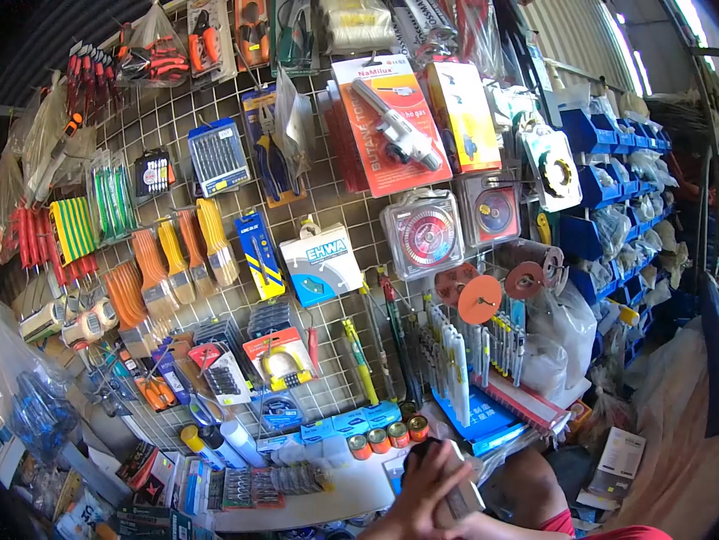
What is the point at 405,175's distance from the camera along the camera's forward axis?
0.37 meters

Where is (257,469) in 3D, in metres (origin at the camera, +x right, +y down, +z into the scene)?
(-0.298, 0.562, 0.598)

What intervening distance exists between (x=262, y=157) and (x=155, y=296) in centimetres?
34.4

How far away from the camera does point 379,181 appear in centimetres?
37.6

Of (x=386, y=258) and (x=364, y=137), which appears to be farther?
(x=386, y=258)

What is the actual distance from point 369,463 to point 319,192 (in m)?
0.69

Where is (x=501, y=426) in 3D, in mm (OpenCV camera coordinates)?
(364, 405, 562)

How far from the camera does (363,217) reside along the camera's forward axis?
592 mm

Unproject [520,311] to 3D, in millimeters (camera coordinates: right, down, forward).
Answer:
(433, 110, 652)

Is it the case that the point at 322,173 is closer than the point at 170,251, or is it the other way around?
the point at 170,251

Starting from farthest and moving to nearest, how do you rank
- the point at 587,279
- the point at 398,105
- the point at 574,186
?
1. the point at 587,279
2. the point at 574,186
3. the point at 398,105

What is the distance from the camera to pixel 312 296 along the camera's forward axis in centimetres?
55.8

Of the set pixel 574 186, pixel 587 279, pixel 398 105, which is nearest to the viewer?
pixel 398 105

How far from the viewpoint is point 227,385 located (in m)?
0.49

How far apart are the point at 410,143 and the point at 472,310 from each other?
35.8 cm

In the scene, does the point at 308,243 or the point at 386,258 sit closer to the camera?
the point at 308,243

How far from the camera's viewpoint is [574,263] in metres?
0.64

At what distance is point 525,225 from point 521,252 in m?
0.13

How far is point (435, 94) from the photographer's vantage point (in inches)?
14.85

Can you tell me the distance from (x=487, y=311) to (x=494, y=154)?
32.2 cm

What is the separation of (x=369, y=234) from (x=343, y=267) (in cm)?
10.3

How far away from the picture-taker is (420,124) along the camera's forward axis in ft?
1.18

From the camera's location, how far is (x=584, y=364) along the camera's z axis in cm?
58.6
